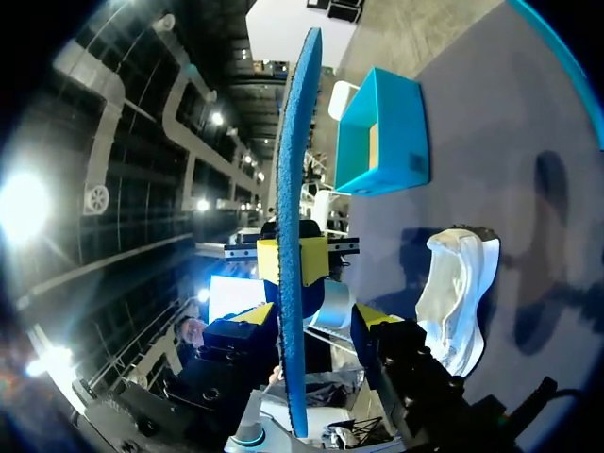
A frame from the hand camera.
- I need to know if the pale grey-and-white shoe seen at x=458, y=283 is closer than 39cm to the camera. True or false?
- True
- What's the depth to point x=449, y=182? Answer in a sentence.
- Point x=449, y=182 has a depth from the camera of 32.9cm.
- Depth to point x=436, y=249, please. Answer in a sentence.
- The scene depth at point x=436, y=249 is 24.6cm.
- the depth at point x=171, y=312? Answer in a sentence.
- The range from the camera to point x=171, y=312 is 468.5cm.
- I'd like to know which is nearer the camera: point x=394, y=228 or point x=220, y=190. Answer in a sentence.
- From the camera's viewpoint, the closer of point x=394, y=228 and point x=220, y=190 is point x=394, y=228.
